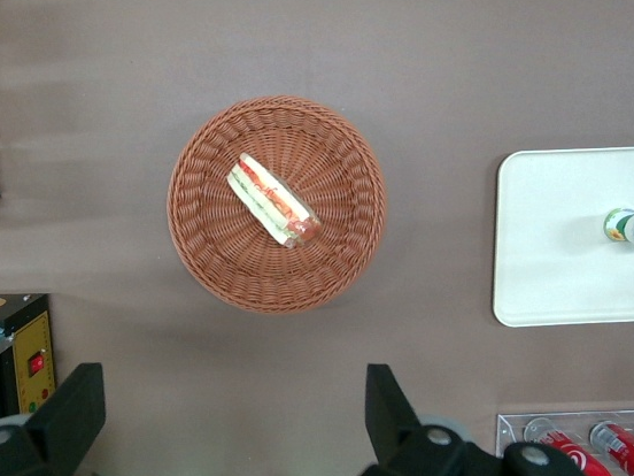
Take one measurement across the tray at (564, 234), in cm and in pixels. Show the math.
True size ≈ 25.4 cm
Edge pixels: (564, 150), (564, 323)
Apparent size = 323 − 150 = 173 px
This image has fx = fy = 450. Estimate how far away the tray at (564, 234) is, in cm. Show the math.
Distance from the camera = focal length × true size ÷ apparent size = 450 × 25.4 ÷ 173 = 66.1 cm
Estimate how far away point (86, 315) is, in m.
0.642
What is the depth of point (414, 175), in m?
0.622
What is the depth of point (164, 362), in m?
0.655
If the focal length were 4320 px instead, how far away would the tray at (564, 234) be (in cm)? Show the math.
Distance from the camera = focal length × true size ÷ apparent size = 4320 × 25.4 ÷ 173 = 634.3 cm
